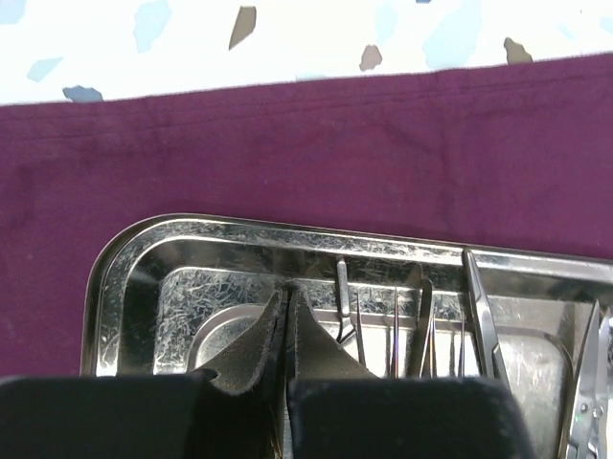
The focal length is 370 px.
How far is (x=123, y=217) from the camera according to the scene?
0.140 metres

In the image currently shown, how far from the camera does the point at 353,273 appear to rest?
149mm

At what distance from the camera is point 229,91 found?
0.139m

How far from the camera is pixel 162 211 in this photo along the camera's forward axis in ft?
0.462

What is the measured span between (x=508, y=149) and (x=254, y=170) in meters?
0.103

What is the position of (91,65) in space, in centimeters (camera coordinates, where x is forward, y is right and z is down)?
(13.5, -8.1, -6.1)

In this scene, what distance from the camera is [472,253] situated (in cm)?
15.0

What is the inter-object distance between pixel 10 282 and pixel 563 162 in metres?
0.224

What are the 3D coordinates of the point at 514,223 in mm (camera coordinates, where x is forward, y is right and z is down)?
(154, 84, -4)

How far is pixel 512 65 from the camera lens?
148 mm

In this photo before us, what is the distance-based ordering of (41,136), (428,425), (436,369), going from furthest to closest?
1. (436,369)
2. (41,136)
3. (428,425)

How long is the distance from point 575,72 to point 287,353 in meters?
0.160

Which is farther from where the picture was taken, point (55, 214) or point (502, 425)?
point (55, 214)

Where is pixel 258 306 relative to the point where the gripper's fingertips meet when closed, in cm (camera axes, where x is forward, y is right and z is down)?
(0.1, -1.4, 0.5)

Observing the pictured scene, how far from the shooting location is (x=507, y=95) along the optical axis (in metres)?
0.149

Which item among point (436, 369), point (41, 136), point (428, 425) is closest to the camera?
point (428, 425)

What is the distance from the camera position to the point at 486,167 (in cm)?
15.1

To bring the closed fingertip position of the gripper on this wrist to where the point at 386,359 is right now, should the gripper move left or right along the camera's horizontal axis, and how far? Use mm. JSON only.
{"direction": "right", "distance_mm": 39}

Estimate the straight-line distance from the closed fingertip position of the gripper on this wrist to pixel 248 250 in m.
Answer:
0.025

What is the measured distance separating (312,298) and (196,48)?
4.15 inches

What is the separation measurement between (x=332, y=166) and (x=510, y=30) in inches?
3.59

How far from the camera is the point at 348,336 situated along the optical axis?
15.1 centimetres

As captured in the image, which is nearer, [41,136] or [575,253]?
[41,136]

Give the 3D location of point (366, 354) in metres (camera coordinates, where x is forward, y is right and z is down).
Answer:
(0.152, 0.022, 0.050)

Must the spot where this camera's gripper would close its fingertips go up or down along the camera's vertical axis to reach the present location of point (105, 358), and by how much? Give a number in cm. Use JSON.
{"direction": "down", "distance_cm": 2.3}

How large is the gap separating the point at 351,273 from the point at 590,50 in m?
0.135
